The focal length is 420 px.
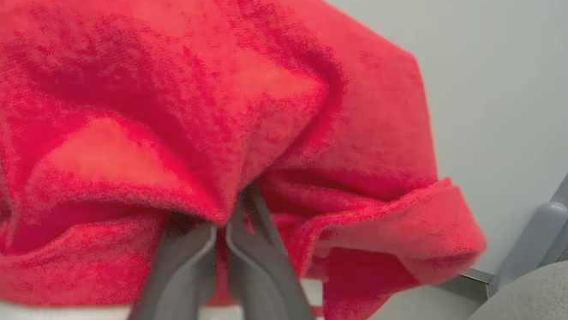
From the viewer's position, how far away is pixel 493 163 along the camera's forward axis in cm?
64.2

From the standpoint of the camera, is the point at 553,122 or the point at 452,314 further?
the point at 452,314

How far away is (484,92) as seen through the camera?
0.597 m

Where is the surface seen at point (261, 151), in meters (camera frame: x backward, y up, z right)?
(-0.095, 0.002, -0.005)

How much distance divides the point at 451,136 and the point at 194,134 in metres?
0.605

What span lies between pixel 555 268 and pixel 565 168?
256 mm

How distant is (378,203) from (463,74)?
21.08 inches

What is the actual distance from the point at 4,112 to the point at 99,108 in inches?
0.75

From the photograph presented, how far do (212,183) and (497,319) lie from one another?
41.6cm

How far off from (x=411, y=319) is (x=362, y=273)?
0.656 meters

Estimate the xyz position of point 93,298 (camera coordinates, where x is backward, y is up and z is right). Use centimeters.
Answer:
(-7.9, -2.8, -3.7)

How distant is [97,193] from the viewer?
2.97 inches

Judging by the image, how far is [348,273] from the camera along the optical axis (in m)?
0.136

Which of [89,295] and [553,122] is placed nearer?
[89,295]

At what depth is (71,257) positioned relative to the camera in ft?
0.254

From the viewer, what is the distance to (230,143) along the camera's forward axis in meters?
0.086

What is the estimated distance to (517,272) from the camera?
2.311ft

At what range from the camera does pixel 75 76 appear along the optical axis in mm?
81

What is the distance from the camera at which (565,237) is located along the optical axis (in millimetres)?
670

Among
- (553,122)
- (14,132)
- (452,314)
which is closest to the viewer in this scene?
(14,132)

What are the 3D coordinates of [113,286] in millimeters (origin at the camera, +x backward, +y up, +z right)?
(-81, -26, -34)

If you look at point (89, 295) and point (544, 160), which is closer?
point (89, 295)

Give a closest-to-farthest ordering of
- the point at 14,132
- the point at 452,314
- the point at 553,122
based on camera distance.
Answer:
the point at 14,132 < the point at 553,122 < the point at 452,314
